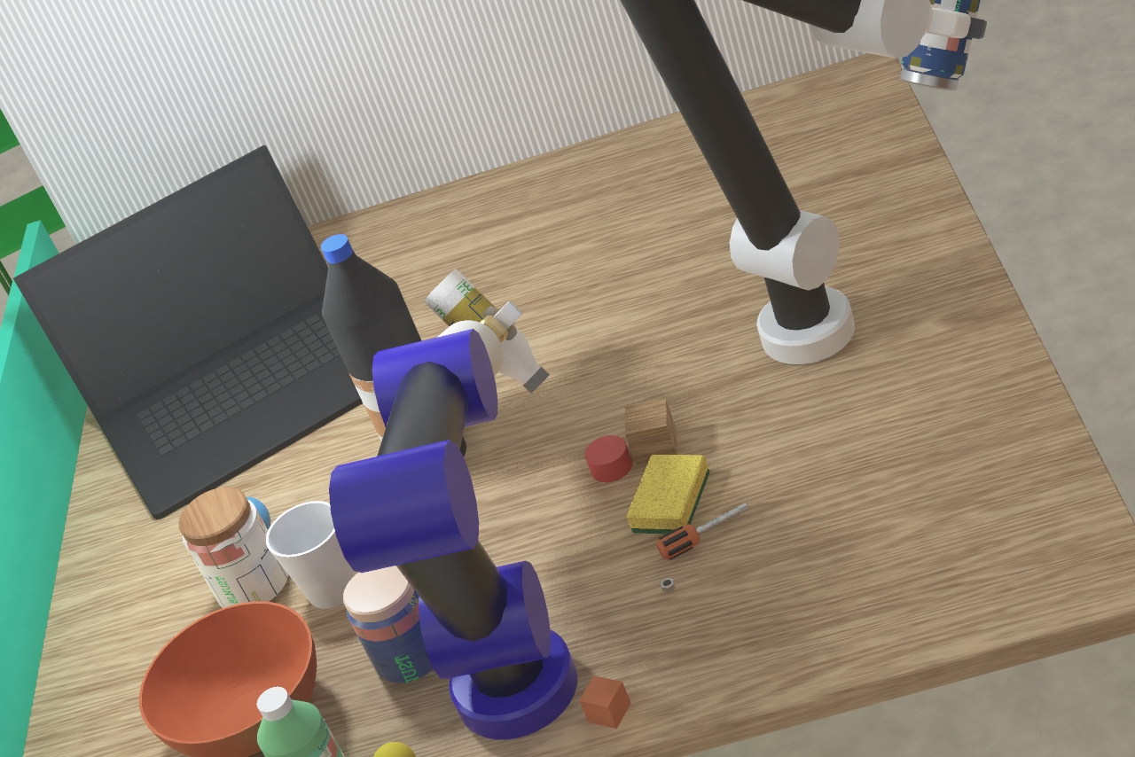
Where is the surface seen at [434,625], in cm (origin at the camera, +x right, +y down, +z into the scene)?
(-12.3, 22.9, 171.7)

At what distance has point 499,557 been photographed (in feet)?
6.491

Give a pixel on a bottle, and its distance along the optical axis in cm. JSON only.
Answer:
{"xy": [293, 728], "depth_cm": 171.2}

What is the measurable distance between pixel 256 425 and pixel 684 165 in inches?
26.18

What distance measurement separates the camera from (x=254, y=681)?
6.331 feet

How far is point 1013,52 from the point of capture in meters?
3.895

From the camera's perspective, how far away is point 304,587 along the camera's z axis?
1.972 m

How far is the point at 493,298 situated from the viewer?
235.6 centimetres

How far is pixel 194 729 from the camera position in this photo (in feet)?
6.195

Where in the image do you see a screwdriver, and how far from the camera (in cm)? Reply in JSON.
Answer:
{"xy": [691, 534], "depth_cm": 189.0}

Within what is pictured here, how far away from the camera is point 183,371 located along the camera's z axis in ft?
7.869

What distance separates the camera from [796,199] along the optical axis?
2331 mm

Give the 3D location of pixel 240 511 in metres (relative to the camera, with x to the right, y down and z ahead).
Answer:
(-0.347, 0.142, 1.971)

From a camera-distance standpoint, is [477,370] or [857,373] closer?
[477,370]

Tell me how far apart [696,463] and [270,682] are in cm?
50.0

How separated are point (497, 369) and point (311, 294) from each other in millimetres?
543

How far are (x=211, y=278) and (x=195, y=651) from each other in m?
0.619

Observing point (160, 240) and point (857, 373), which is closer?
point (857, 373)

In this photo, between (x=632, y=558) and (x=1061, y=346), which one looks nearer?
(x=632, y=558)
